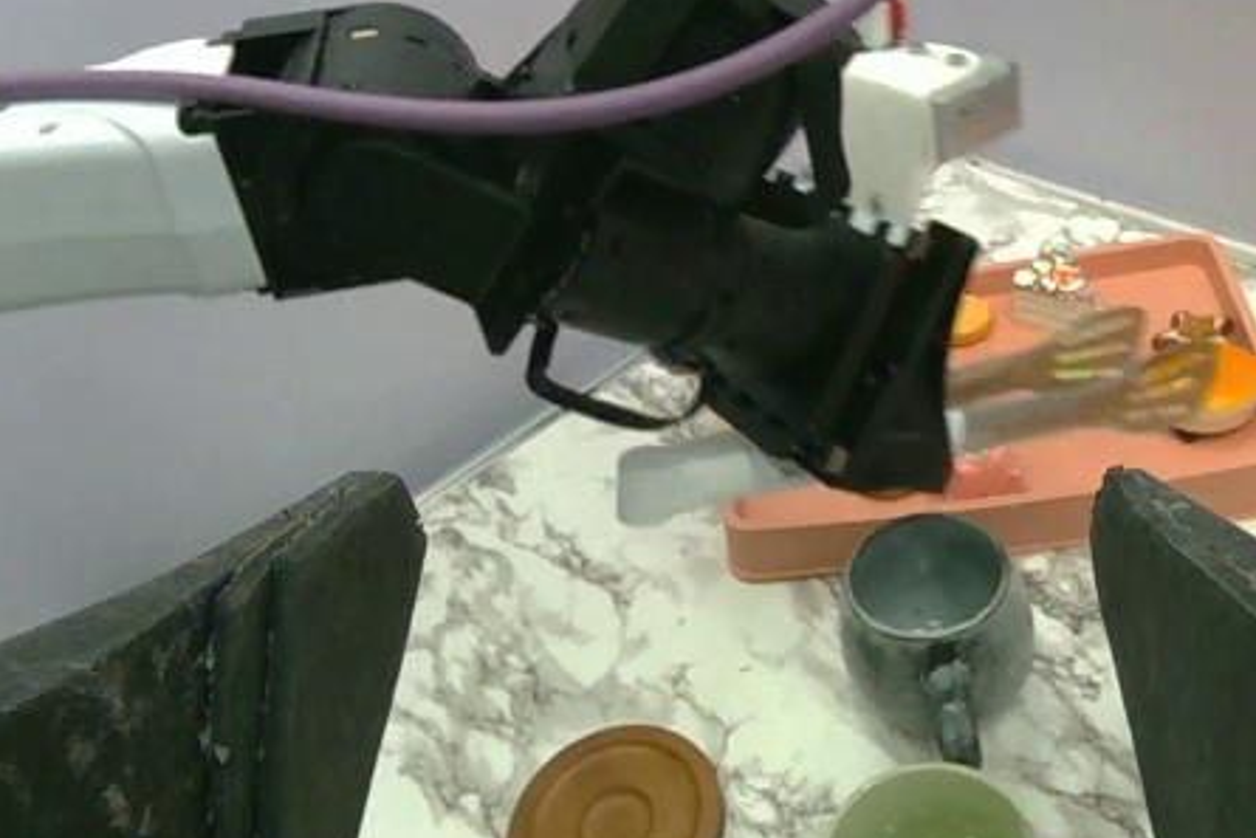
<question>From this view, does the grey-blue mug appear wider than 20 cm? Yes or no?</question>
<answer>no</answer>
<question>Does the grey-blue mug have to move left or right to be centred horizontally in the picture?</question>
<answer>left</answer>
